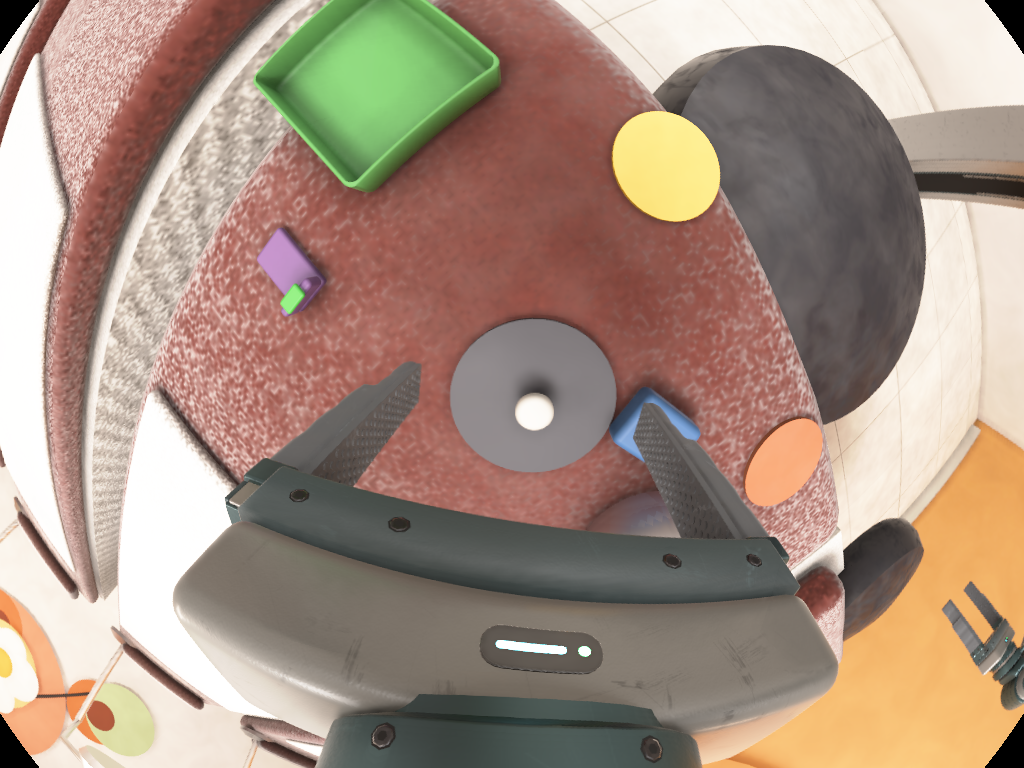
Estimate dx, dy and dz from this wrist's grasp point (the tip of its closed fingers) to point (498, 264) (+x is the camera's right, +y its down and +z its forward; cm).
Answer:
(-1.9, -8.9, 2.3)

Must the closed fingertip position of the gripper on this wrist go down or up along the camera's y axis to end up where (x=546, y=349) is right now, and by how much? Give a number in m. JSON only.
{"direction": "up", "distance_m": 0.034}

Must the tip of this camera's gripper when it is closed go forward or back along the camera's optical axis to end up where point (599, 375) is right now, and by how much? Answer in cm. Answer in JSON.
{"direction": "forward", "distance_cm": 4.4}

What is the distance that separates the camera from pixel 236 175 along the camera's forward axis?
411 millimetres

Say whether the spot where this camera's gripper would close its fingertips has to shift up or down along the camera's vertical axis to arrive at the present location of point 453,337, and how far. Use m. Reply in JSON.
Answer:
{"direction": "up", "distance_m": 0.042}

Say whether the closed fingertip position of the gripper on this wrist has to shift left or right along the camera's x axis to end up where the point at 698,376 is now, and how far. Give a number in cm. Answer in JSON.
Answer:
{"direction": "right", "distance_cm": 13.2}

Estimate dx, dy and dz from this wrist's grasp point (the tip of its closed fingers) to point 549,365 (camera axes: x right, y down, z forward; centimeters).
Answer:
(1.5, -2.3, 4.2)

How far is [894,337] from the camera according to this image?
0.818 feet

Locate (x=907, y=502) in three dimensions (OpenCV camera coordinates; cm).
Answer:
(252.7, 75.7, 126.1)

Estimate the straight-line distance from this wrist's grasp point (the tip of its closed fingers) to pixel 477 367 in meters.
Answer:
0.060

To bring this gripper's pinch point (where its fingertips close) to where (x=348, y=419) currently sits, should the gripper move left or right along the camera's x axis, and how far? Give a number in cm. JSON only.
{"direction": "left", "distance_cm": 7.1}

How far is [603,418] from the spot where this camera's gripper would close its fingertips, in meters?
0.081

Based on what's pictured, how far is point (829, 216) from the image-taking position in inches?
7.95

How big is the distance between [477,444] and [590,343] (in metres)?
0.112

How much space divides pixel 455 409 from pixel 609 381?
11.2 cm

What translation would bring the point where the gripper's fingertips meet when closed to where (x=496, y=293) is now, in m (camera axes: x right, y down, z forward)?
(-0.021, -0.070, 0.030)

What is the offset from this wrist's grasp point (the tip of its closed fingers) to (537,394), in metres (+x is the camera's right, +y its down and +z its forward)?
(0.006, -0.004, 0.033)

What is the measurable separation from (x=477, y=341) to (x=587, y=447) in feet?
0.377

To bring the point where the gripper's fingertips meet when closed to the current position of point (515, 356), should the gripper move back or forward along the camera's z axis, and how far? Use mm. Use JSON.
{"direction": "forward", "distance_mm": 41}

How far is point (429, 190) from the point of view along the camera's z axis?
0.700ft
